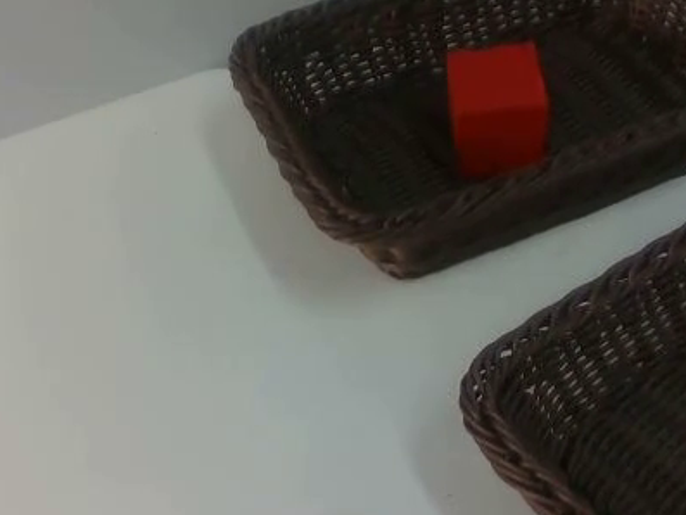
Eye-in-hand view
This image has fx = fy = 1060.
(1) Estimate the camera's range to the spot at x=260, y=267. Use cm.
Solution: 59.5
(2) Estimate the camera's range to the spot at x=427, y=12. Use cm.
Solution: 64.4
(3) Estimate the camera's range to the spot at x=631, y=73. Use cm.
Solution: 64.1
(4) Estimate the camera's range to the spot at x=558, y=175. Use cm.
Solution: 51.8
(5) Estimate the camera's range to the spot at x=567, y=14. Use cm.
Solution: 67.6
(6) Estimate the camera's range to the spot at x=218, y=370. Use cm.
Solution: 54.9
